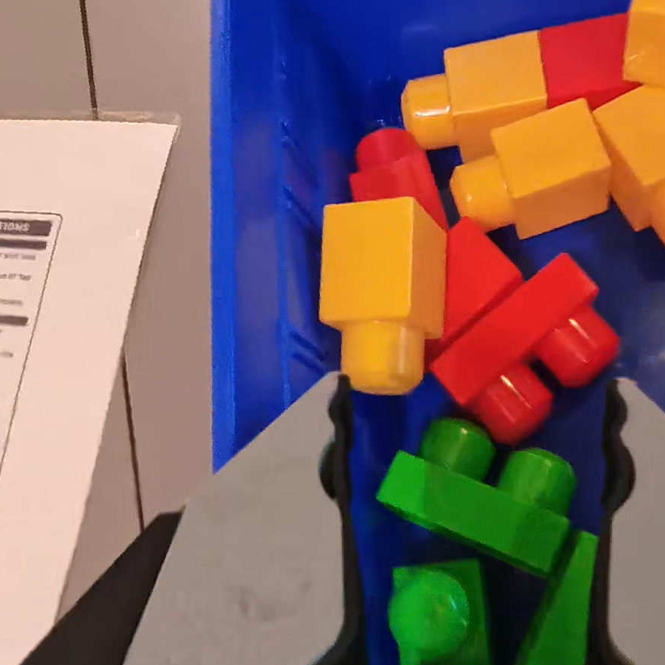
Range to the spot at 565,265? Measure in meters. ~0.205 m
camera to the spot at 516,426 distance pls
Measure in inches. ~7.9 in
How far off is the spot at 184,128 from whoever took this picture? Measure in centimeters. ~33.8 cm
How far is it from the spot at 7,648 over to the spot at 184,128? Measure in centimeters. ~24.3 cm
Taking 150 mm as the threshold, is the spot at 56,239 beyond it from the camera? Yes
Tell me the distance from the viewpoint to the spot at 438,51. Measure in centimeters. ~26.7 cm
